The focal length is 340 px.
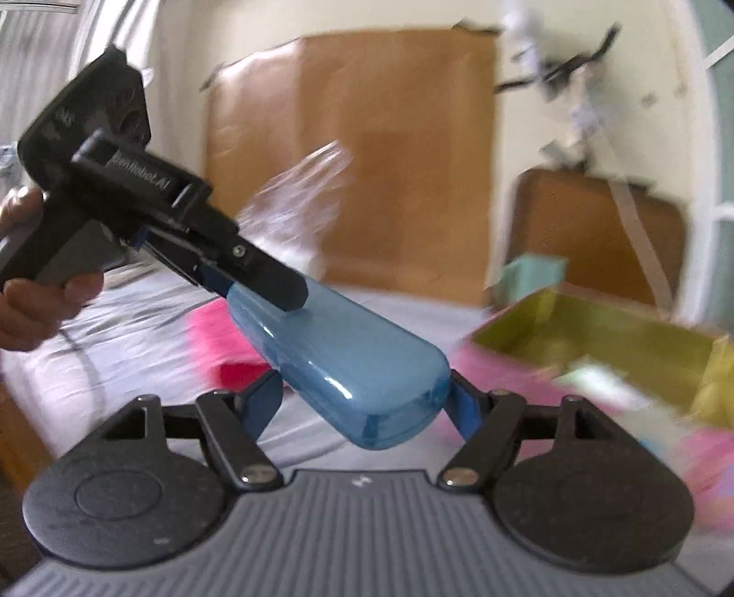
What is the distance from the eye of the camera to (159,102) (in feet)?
2.619

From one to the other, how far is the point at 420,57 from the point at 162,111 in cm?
79.4

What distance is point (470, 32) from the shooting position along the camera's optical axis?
503mm

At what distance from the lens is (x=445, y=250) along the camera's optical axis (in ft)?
2.151

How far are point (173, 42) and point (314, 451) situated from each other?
128.0 cm

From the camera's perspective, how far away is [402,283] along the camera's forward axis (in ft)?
2.318

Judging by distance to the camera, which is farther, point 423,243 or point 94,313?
point 423,243

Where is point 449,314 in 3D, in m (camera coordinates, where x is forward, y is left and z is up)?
(0.534, -0.142, -0.032)

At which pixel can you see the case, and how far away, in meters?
(339, 348), 0.128 meters

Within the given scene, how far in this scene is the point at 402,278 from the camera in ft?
2.312

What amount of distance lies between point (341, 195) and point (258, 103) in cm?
34.8

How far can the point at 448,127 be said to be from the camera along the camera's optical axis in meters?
0.584

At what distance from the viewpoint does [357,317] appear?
0.147 meters

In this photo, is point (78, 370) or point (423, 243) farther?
point (423, 243)

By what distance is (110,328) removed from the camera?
1.210ft

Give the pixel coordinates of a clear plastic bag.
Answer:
(298,197)

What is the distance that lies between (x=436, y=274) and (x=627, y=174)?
452mm

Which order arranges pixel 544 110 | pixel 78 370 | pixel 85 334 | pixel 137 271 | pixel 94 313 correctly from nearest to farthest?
pixel 78 370
pixel 85 334
pixel 94 313
pixel 544 110
pixel 137 271

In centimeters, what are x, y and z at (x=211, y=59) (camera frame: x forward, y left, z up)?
(75.9, 45.2, 70.4)

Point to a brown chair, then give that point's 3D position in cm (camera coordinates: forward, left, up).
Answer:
[596, 229], at (49.5, -42.3, 11.7)
